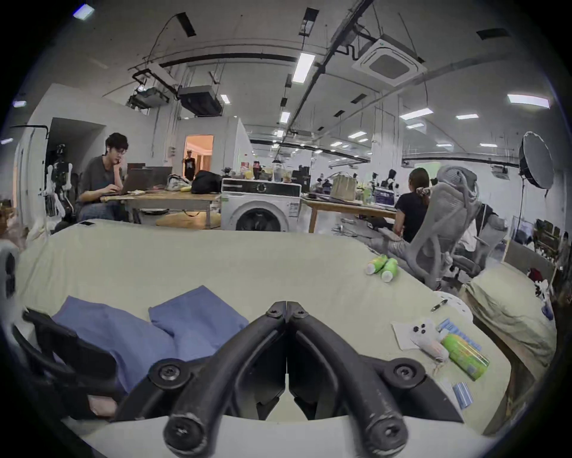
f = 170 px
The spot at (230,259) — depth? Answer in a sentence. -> Judging by eye, the spot at (230,259) is 0.58 metres from the camera.
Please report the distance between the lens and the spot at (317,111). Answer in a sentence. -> The spot at (317,111) is at a depth of 6.87 metres.
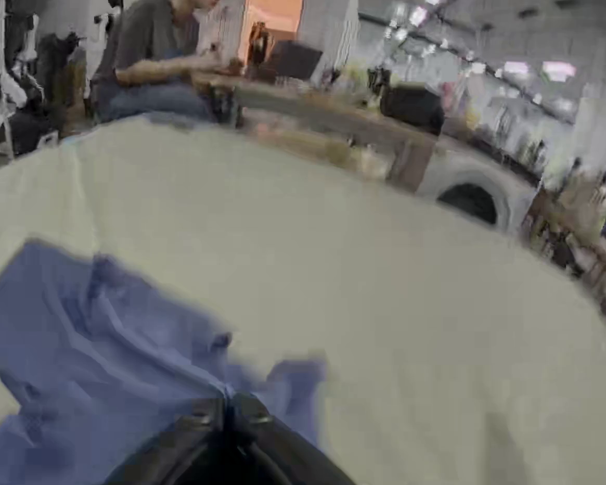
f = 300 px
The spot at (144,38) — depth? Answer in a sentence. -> Judging by eye, the spot at (144,38) is 0.87 metres from the camera.
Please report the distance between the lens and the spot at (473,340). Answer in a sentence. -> The spot at (473,340) is at a depth of 0.44 metres.
